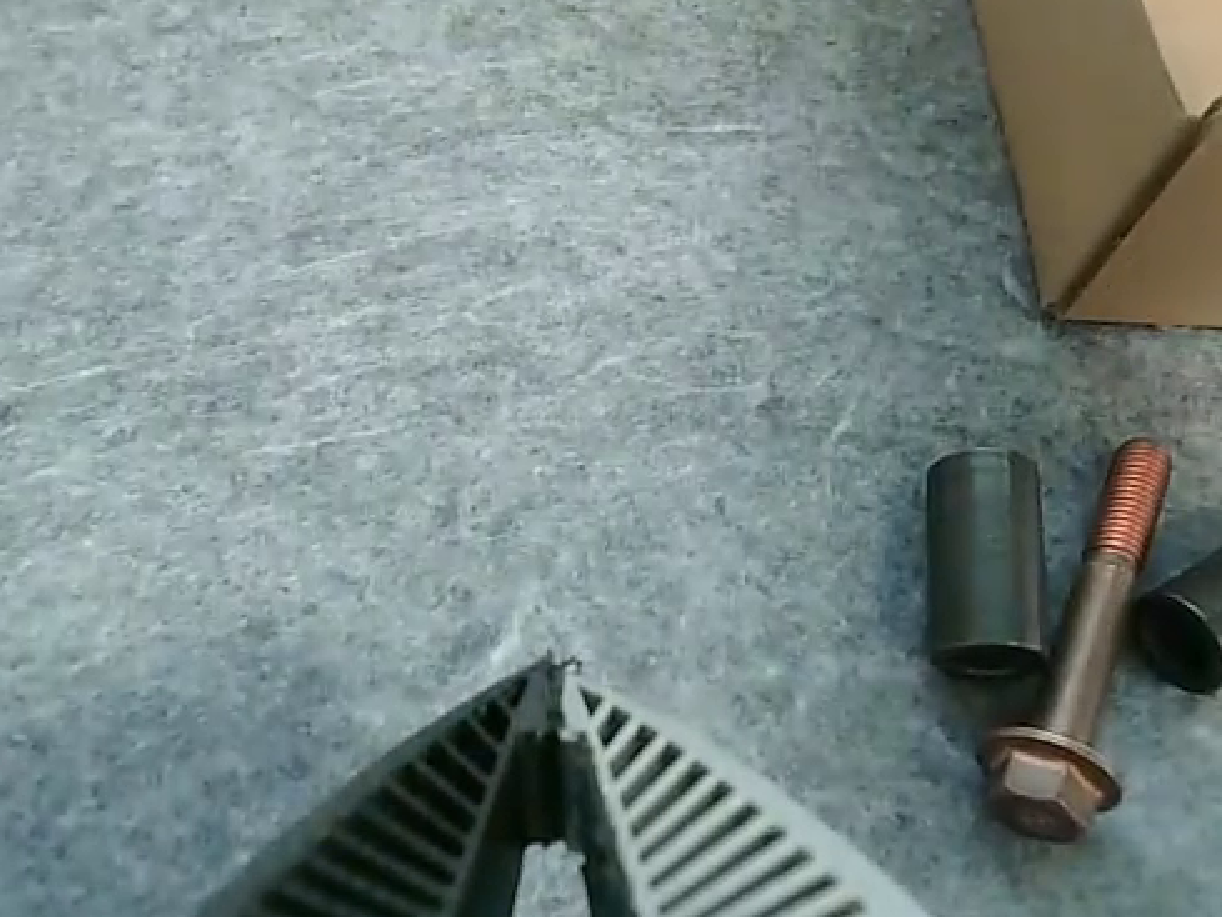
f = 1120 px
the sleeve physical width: 0.7 inches
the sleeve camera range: 6.8 inches
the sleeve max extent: 1.4 inches
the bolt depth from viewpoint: 6.8 inches
